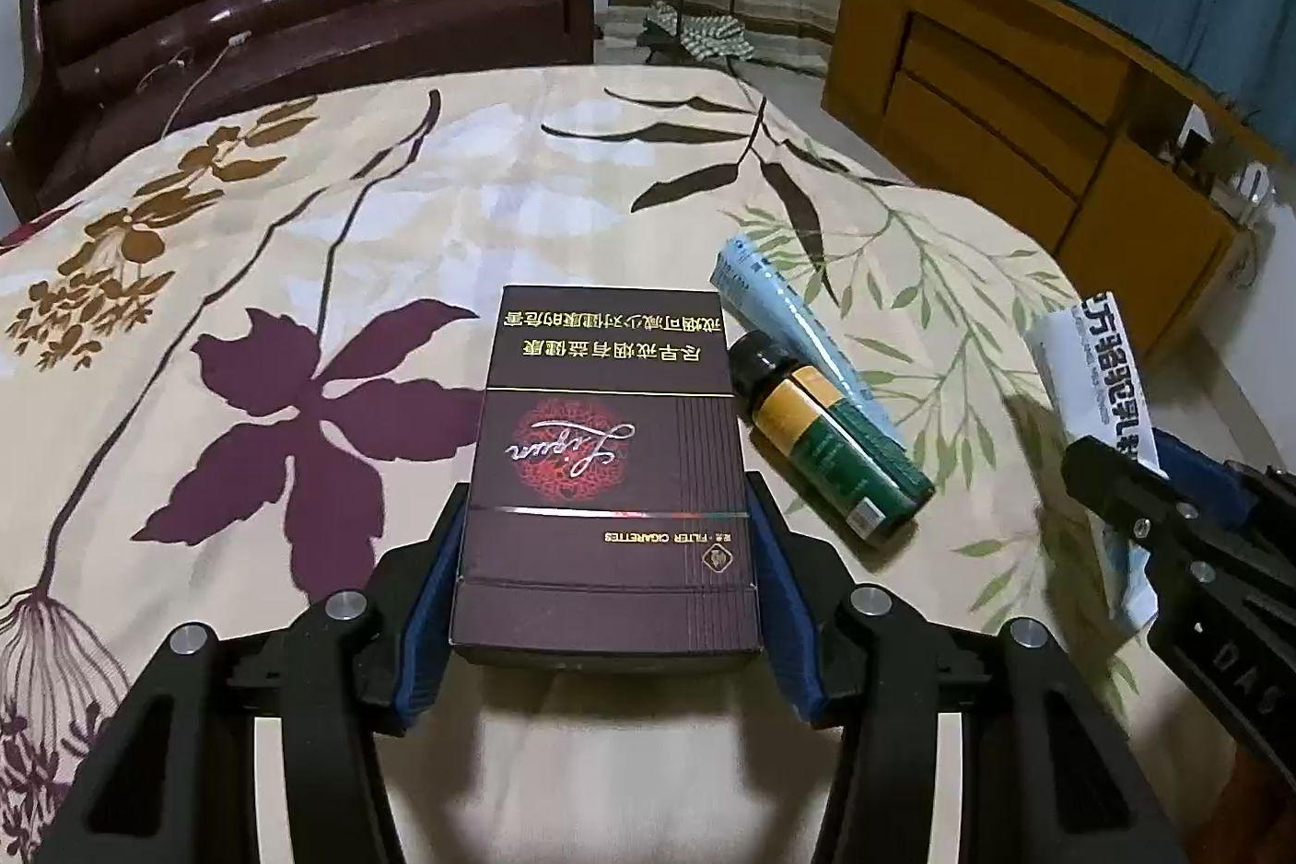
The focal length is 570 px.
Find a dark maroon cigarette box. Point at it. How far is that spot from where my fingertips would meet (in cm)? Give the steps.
Where the fingertips would meet: pixel (605, 501), depth ~ 13.1 cm
Dark maroon cigarette box: pixel (605, 551), depth ~ 9.8 cm
Forward = object depth - fingertip depth = 9.8 - 13.1 = -3.3 cm
Right of the fingertips ~ 0.0 cm
Down from the fingertips ~ 0.1 cm
Distance = sqrt(forward**2 + right**2 + down**2) = sqrt((-3.3)**2 + 0.0**2 + 0.1**2) = 3.3 cm
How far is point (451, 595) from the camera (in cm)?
9.2
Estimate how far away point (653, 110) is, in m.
0.333
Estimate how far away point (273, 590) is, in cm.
12.0
